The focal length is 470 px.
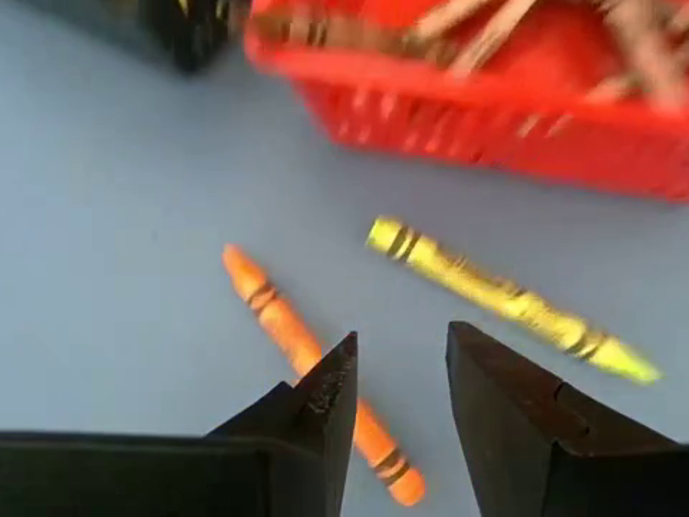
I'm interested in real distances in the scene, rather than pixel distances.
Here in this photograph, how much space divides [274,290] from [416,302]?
45 mm

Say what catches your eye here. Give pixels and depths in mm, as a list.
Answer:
- yellow crayon (503, 300): 140 mm
- orange crayon (302, 352): 141 mm

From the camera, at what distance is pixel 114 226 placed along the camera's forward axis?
157 millimetres

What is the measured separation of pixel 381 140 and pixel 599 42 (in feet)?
0.303

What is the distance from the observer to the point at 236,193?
0.159m

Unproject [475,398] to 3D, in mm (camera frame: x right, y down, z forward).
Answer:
(24, 25, 83)

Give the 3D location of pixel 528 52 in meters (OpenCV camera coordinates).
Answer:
(0.066, -0.074, 0.166)

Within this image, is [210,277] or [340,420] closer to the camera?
[340,420]

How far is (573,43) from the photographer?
0.544 feet

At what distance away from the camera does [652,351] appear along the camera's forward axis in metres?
0.140

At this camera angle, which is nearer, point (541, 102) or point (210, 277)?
point (541, 102)

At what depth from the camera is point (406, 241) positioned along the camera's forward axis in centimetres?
14.6

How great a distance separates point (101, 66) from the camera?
6.88 inches

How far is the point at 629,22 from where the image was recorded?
5.87 inches

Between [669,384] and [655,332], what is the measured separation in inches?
0.62

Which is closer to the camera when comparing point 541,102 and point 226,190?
point 541,102

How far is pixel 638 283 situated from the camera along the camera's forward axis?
14.6 cm
